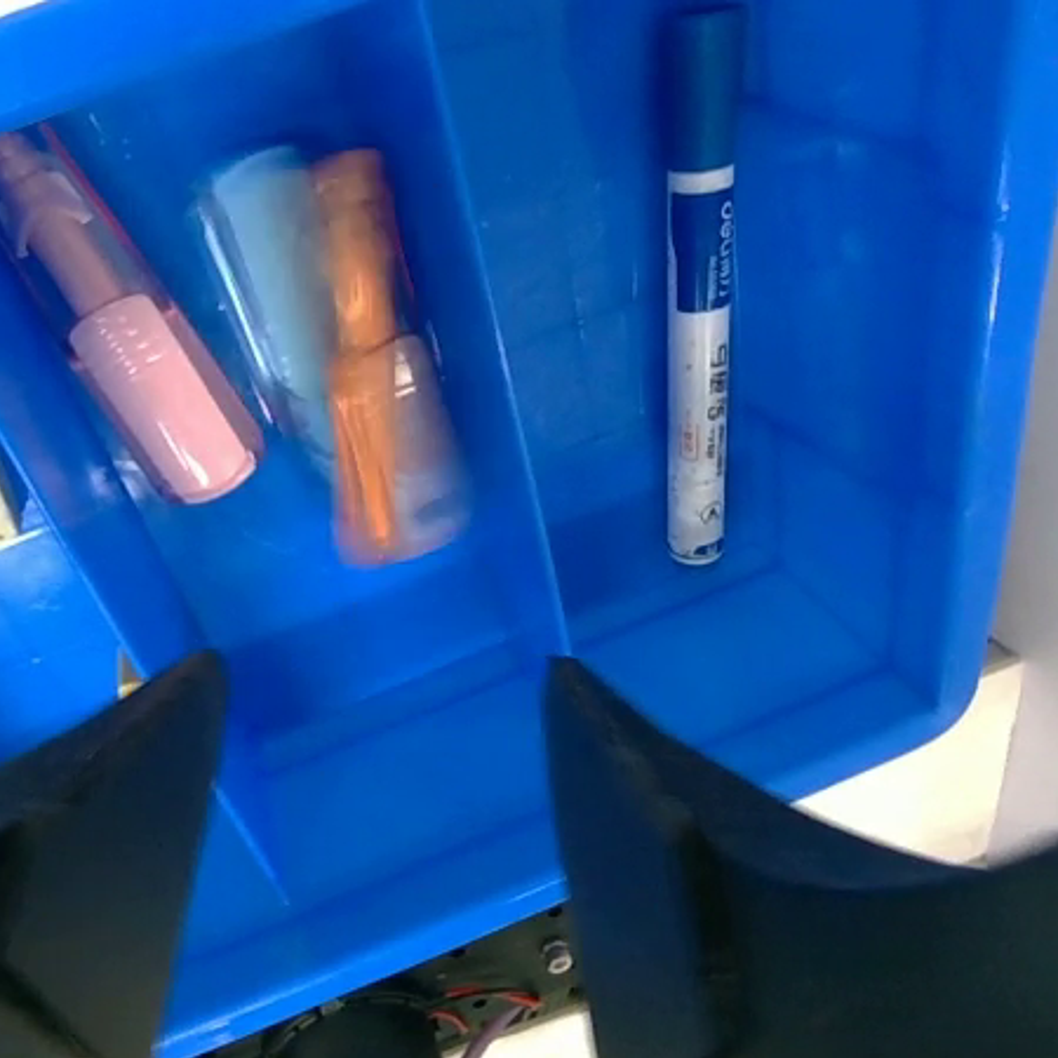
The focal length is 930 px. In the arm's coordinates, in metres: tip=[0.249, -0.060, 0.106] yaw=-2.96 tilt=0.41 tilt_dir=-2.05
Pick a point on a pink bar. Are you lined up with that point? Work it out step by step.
Pink bar: pixel (142, 377)
Going straight down, the gripper lands at: (299, 454)
Offset right in the image ≈ -0.033 m
Offset up in the image ≈ 0.027 m
Image right, in the arm's axes = (cos(yaw), sin(yaw)) = (cos(-2.96), sin(-2.96)) = (-0.984, -0.181)
Image up, in the arm's axes = (-sin(yaw), cos(yaw)) = (0.181, -0.984)
Move = offset right × image right + offset up × image up = -0.033 × (-0.984, -0.181) + 0.027 × (0.181, -0.984) = (0.037, -0.021) m
Target = tip + move = (0.249, -0.060) + (0.037, -0.021) = (0.286, -0.081) m
Length of the move = √(0.037² + (-0.021)²) = 0.043 m
Lined up (within 0.02 m)? 0.043 ≥ 0.02, so no
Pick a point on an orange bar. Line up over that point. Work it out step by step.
Orange bar: pixel (377, 353)
Going straight down, the gripper lands at: (299, 454)
Offset right in the image ≈ 0.018 m
Offset up in the image ≈ 0.026 m
Image right, in the arm's axes = (cos(yaw), sin(yaw)) = (cos(-2.96), sin(-2.96)) = (-0.984, -0.181)
Image up, in the arm's axes = (-sin(yaw), cos(yaw)) = (0.181, -0.984)
Move = offset right × image right + offset up × image up = 0.018 × (-0.984, -0.181) + 0.026 × (0.181, -0.984) = (-0.013, -0.029) m
Target = tip + move = (0.249, -0.060) + (-0.013, -0.029) = (0.236, -0.089) m
Length of the move = √((-0.013)² + (-0.029)²) = 0.032 m
Lined up before moving (within 0.02 m)? 0.032 ≥ 0.02, so no
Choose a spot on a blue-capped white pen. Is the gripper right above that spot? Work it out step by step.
Blue-capped white pen: pixel (699, 285)
Going straight down, the gripper lands at: (299, 454)
Offset right in the image ≈ 0.095 m
Offset up in the image ≈ 0.036 m
Image right, in the arm's axes = (cos(yaw), sin(yaw)) = (cos(-2.96), sin(-2.96)) = (-0.984, -0.181)
Image up, in the arm's axes = (-sin(yaw), cos(yaw)) = (0.181, -0.984)
Move = offset right × image right + offset up × image up = 0.095 × (-0.984, -0.181) + 0.036 × (0.181, -0.984) = (-0.087, -0.053) m
Target = tip + move = (0.249, -0.060) + (-0.087, -0.053) = (0.162, -0.113) m
Length of the move = √((-0.087)² + (-0.053)²) = 0.102 m
Lined up (within 0.02 m)? 0.102 ≥ 0.02, so no
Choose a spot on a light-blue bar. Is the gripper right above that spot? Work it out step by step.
Light-blue bar: pixel (259, 273)
Going straight down, the gripper lands at: (299, 454)
Offset right in the image ≈ -0.006 m
Offset up in the image ≈ 0.044 m
Image right, in the arm's axes = (cos(yaw), sin(yaw)) = (cos(-2.96), sin(-2.96)) = (-0.984, -0.181)
Image up, in the arm's axes = (-sin(yaw), cos(yaw)) = (0.181, -0.984)
Move = offset right × image right + offset up × image up = -0.006 × (-0.984, -0.181) + 0.044 × (0.181, -0.984) = (0.014, -0.042) m
Target = tip + move = (0.249, -0.060) + (0.014, -0.042) = (0.263, -0.102) m
Length of the move = √(0.014² + (-0.042)²) = 0.044 m
Lined up (within 0.02 m)? 0.044 ≥ 0.02, so no
